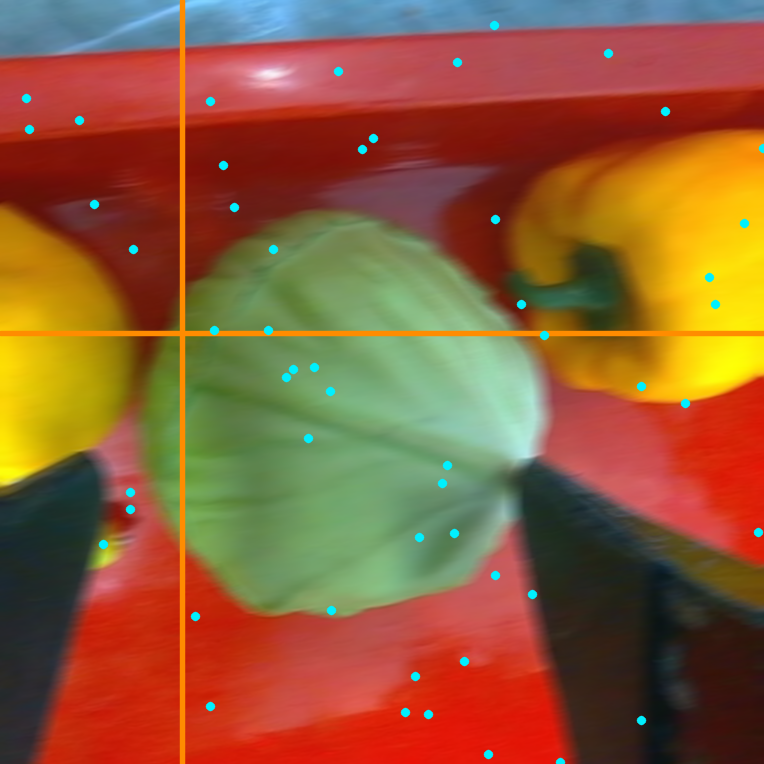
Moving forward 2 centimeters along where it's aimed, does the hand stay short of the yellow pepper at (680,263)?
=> Yes
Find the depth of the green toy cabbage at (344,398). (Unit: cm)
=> 13.4 centimeters
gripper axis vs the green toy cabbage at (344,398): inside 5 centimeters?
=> Yes
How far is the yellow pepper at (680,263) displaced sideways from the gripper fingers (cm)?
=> Right 8.6 centimeters
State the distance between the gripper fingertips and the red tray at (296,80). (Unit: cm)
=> 7.7 centimeters
